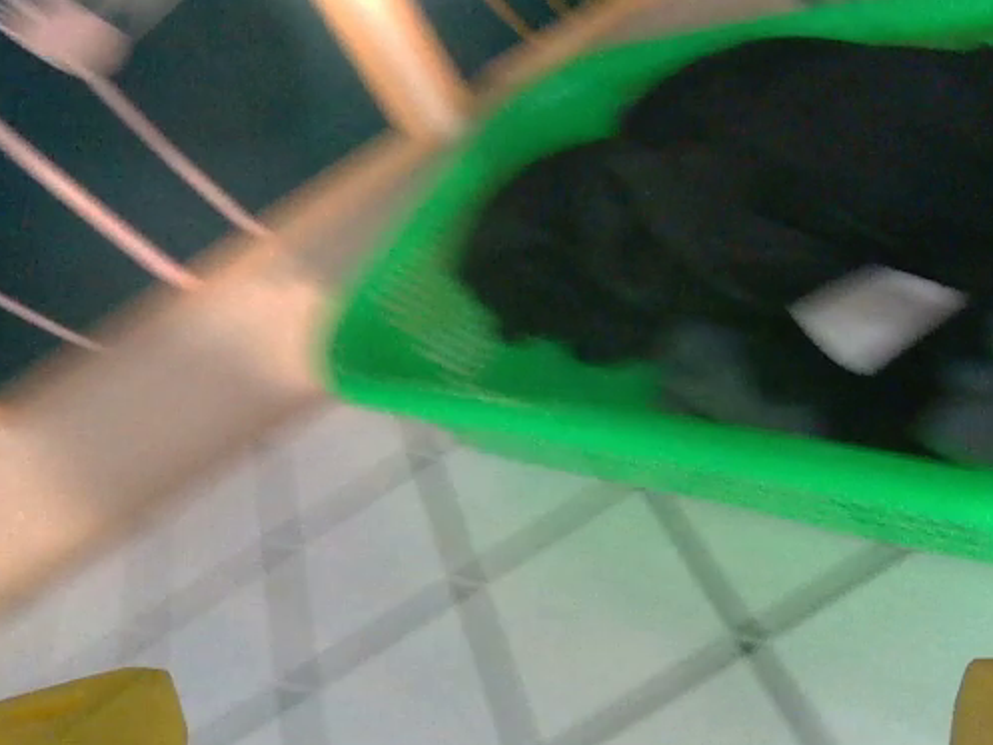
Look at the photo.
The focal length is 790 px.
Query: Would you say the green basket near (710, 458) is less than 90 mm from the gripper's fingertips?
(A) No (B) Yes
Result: (A) No
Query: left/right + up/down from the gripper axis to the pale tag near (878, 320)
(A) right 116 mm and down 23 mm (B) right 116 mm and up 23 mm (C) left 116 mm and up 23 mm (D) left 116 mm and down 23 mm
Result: (A) right 116 mm and down 23 mm
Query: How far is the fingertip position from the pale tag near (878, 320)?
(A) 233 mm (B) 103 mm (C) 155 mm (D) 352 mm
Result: (A) 233 mm
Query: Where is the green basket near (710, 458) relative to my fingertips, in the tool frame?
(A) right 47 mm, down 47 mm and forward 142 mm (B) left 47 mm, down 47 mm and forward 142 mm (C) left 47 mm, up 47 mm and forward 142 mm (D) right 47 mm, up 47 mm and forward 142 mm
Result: (A) right 47 mm, down 47 mm and forward 142 mm
